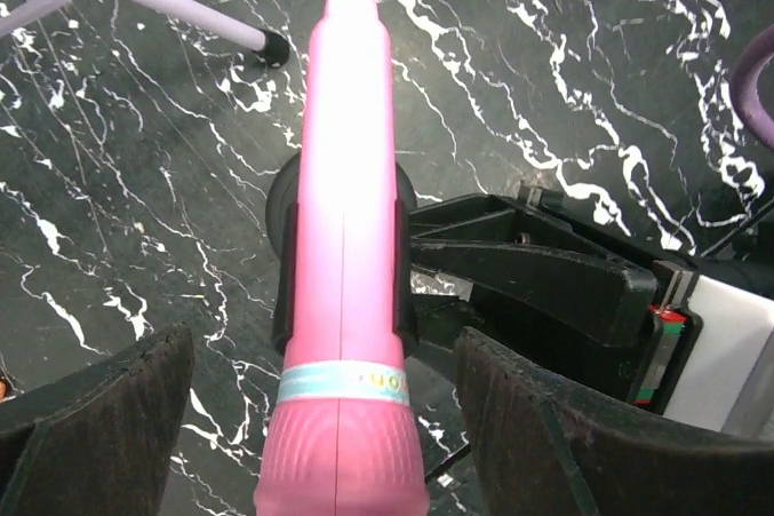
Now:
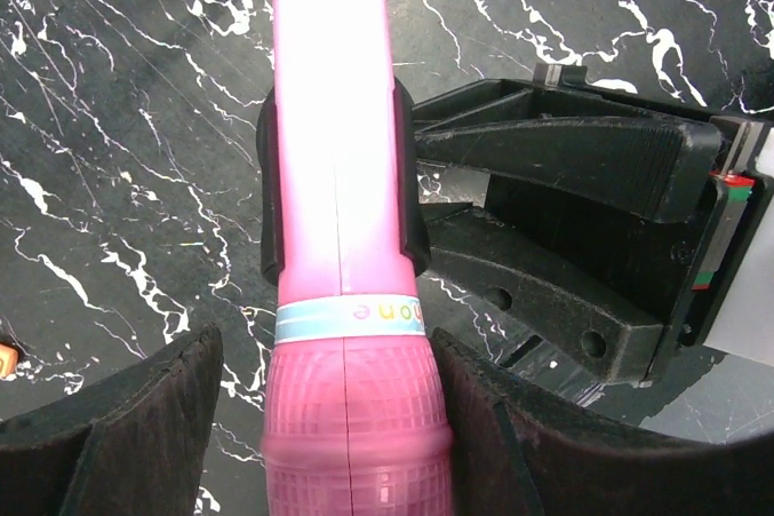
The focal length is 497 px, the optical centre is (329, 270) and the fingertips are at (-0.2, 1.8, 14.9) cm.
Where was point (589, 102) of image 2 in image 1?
[559, 232]
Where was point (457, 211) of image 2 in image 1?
[445, 303]
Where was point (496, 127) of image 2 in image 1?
[480, 245]
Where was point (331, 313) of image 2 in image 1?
[330, 376]
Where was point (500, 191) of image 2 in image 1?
[483, 291]
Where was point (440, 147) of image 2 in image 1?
[432, 254]
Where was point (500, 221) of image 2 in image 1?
[481, 317]
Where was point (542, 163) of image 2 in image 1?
[516, 280]
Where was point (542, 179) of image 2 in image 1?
[515, 294]
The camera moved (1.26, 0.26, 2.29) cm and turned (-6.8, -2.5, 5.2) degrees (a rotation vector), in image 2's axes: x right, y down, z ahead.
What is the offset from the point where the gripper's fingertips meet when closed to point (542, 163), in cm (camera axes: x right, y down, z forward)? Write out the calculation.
Match in image 1: (516, 280)
Lens distortion: too large to triangulate
Depth ≈ 13.9 cm
Right of the camera = (x − centre x) × depth ÷ focal length = (542 − 329) × 13.9 ÷ 497 = 6.0 cm
Down from the camera = (y − centre y) × depth ÷ focal length = (163 − 270) × 13.9 ÷ 497 = -3.0 cm
Offset = (right, down, depth) − fingertips = (6.0, -3.0, 13.9) − (-0.2, 1.8, 14.9) = (6.2, -4.8, -1.0) cm
Between the fingers? no
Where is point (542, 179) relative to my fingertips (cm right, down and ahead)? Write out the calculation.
Match in image 1: (515, 294)
Lens distortion: too large to triangulate
Depth ≈ 14.0 cm
Right of the camera = (x − centre x) × depth ÷ focal length = (542 − 329) × 14.0 ÷ 497 = 6.0 cm
Down from the camera = (y − centre y) × depth ÷ focal length = (179 − 270) × 14.0 ÷ 497 = -2.6 cm
Offset = (right, down, depth) − fingertips = (6.0, -2.6, 14.0) − (-0.2, 1.8, 14.9) = (6.2, -4.4, -0.9) cm
Between the fingers? no
